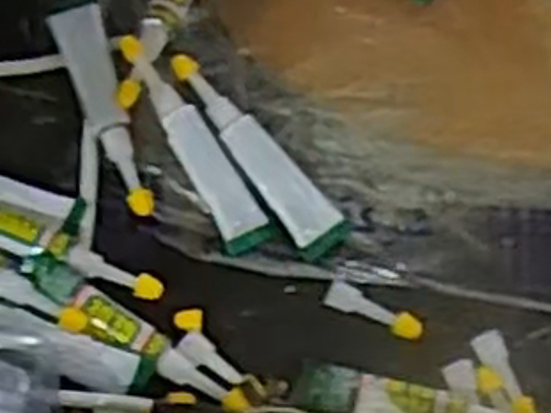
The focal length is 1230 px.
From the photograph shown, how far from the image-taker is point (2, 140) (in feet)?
1.405

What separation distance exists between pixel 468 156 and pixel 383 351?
81mm

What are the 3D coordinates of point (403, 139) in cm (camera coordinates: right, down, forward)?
(4.4, -2.3, 43.8)

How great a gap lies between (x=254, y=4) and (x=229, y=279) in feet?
0.360

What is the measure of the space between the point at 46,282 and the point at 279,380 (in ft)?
0.263

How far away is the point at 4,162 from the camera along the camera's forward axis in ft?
1.384

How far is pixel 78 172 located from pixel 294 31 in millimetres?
96

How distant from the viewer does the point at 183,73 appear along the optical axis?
1.415 ft

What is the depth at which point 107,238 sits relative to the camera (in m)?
0.408

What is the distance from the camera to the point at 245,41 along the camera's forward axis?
44.9cm

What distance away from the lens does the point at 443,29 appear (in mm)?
456

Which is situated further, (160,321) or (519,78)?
(519,78)

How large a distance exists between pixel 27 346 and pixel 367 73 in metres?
0.161

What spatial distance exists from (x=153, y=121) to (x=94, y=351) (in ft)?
0.293

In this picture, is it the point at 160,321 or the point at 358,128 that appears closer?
the point at 160,321

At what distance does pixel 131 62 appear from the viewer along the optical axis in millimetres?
430

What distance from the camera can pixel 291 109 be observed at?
1.440 ft

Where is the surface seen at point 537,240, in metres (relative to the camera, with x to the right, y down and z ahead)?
(0.087, 0.011, 0.423)

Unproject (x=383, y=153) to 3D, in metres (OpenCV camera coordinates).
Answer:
(0.037, -0.018, 0.435)

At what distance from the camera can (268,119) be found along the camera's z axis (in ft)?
1.431
